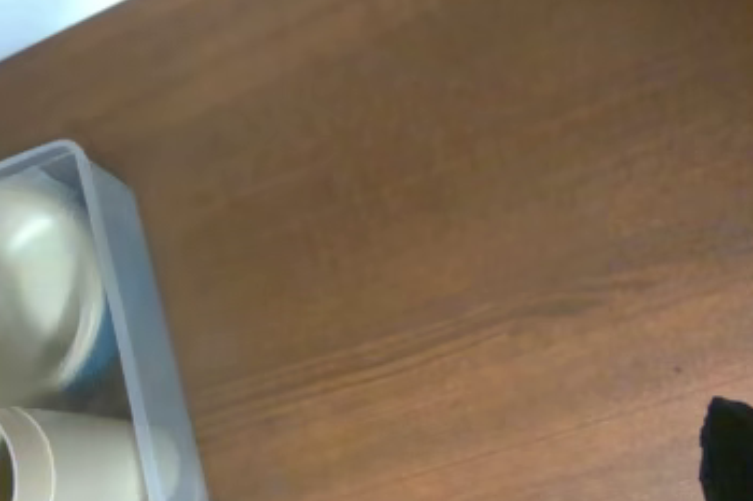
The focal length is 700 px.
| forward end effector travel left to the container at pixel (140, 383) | 311mm |
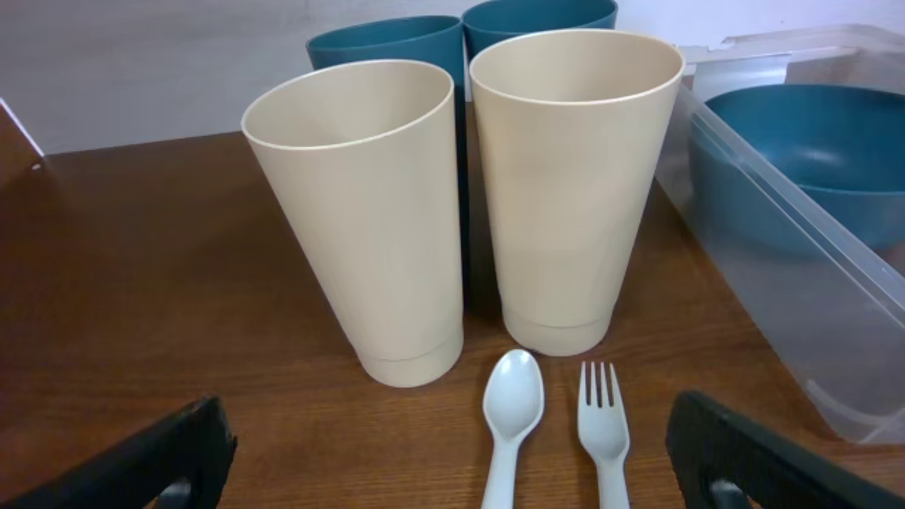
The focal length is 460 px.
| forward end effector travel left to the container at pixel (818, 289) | 106mm |
